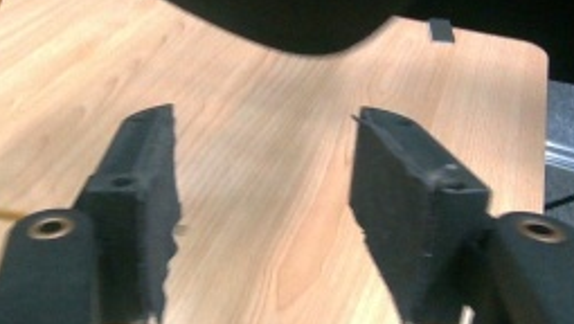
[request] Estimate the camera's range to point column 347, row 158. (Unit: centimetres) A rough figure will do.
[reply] That's 37 centimetres.
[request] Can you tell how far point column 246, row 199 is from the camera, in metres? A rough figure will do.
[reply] Roughly 0.33 metres.
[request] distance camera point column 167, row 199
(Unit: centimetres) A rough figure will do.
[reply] I'd estimate 9 centimetres.
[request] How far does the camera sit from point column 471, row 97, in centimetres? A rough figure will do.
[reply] Close to 43 centimetres.
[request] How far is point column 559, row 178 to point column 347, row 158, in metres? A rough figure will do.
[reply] 1.15 metres or so.
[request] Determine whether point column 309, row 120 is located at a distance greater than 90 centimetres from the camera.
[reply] No.
